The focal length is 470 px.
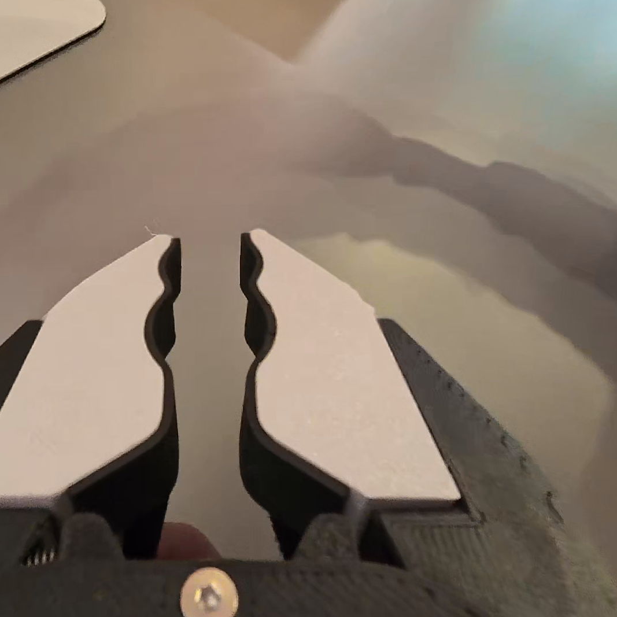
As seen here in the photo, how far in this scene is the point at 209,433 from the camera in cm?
19.8

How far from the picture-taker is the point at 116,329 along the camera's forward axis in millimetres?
85

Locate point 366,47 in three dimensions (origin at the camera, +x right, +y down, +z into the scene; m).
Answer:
(0.043, -0.219, 0.392)

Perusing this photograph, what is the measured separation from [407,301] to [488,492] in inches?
8.09

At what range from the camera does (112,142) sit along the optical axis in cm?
25.3

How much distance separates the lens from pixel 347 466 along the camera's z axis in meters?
0.07

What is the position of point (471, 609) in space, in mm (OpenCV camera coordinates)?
(16, 31, 56)

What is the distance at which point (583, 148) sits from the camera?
0.41m

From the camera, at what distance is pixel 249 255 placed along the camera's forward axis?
0.382 ft

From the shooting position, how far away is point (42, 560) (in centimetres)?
5.8

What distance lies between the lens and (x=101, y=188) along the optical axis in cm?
23.5

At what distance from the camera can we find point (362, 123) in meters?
0.34

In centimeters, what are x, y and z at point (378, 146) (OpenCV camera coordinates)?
(4.3, -11.5, 33.3)
